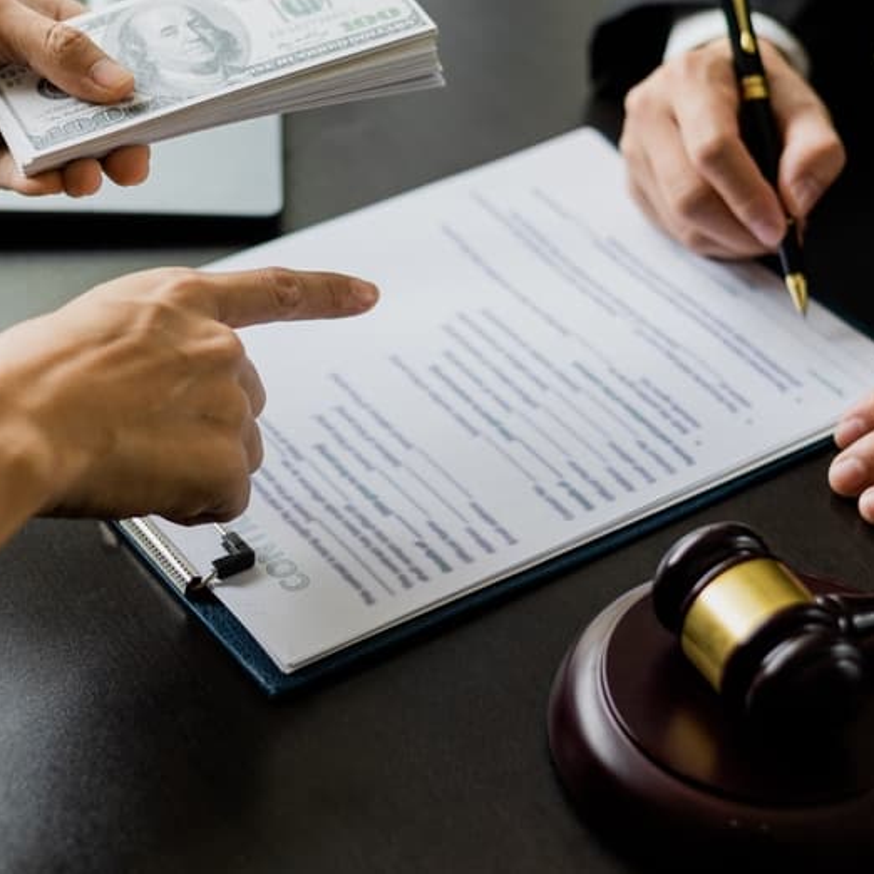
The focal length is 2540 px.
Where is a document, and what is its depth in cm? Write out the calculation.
Position in the image: (504, 397)
Edge pixels: (129, 538), (779, 283)
Apparent size = sqrt((779 - 129)^2 + (538 - 283)^2) = 698 px
Actual size: about 24.5 cm
Depth = focal length * actual size / apparent size = 2540 * 24.5 / 698 = 89.2 cm
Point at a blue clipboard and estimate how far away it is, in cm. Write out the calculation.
Position in the image: (432, 616)
Edge pixels: (211, 632), (829, 441)
Apparent size = sqrt((829 - 211)^2 + (632 - 441)^2) = 647 px
Actual size: about 20.7 cm
Depth = focal length * actual size / apparent size = 2540 * 20.7 / 647 = 81.3 cm
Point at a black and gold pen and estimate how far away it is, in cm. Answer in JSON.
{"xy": [759, 109], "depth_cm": 96.0}
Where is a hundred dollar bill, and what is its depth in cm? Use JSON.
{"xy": [230, 51], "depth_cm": 89.0}
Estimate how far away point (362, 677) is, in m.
0.801
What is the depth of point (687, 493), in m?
0.856
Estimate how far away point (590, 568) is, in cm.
83.6
